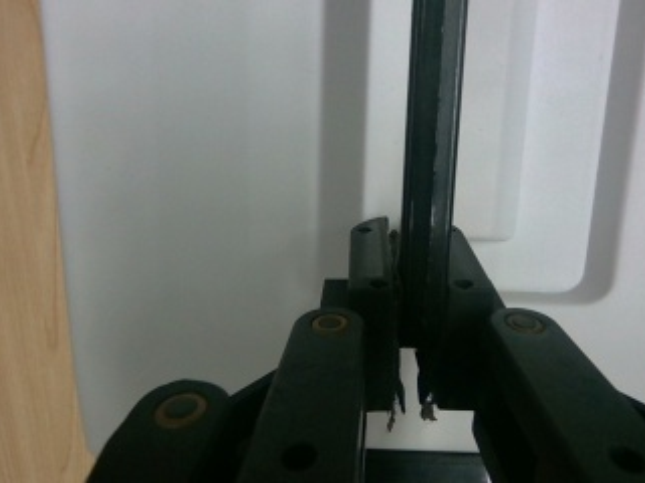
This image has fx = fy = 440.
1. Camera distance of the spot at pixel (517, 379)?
Somewhere near 2.4 inches.
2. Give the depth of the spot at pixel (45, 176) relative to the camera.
The depth is 10.6 inches.
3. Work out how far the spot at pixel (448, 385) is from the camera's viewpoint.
Its depth is about 3.2 inches.
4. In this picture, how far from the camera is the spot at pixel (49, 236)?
About 11.0 inches.
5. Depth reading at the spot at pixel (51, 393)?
Close to 12.0 inches.
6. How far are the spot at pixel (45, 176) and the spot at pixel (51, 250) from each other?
I'd say 1.8 inches.
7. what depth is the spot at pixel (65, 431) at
Depth: 12.3 inches.
